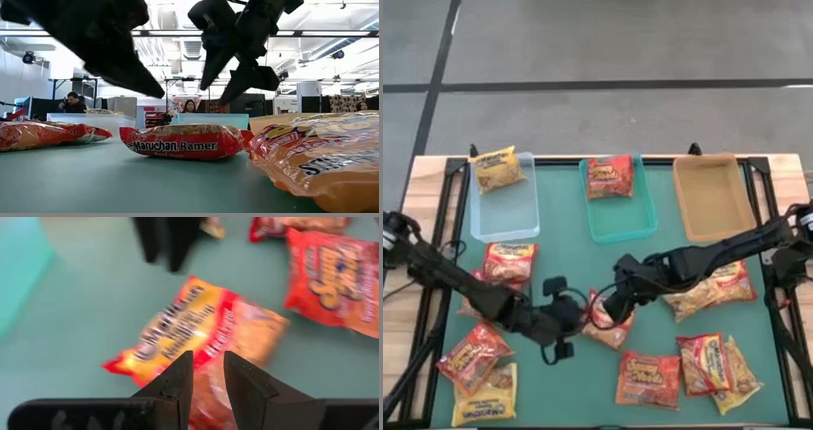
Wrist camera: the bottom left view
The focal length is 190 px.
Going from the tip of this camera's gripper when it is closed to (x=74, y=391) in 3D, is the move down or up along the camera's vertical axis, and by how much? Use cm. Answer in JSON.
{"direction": "down", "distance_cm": 4.1}

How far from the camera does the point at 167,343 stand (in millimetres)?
156

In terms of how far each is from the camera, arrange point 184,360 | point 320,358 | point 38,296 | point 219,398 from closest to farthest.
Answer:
point 184,360, point 219,398, point 320,358, point 38,296

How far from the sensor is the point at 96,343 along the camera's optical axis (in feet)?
0.645

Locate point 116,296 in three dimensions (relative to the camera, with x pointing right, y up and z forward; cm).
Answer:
(-8.9, 3.4, 22.9)

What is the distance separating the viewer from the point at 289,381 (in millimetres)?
169

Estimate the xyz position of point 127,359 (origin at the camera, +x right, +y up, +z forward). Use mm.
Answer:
(-51, -27, 153)

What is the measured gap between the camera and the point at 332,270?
0.190m

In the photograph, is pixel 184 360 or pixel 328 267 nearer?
pixel 184 360

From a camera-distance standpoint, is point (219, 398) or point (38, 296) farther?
point (38, 296)

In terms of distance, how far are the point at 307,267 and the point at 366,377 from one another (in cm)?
11.4

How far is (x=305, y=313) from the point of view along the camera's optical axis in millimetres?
180

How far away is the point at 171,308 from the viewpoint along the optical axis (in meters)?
0.175

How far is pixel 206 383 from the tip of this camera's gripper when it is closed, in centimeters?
3.4

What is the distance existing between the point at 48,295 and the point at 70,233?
133 mm

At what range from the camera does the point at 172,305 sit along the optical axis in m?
0.177

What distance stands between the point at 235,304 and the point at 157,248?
0.081m

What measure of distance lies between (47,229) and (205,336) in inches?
13.27

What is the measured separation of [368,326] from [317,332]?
0.040 meters

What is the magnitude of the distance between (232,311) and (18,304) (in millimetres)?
242

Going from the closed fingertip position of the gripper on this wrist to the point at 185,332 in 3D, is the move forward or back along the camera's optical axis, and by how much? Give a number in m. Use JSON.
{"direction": "forward", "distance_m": 0.051}

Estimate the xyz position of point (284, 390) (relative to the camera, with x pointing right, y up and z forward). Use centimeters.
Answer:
(3.1, -2.1, 6.3)

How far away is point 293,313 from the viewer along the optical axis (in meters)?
0.206

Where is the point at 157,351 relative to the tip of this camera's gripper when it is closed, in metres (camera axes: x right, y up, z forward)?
(-0.037, -0.002, 0.044)

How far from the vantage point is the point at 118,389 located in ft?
0.561

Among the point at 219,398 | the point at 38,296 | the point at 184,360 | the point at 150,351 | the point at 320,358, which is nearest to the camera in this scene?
the point at 184,360

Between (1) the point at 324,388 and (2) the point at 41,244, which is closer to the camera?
(1) the point at 324,388
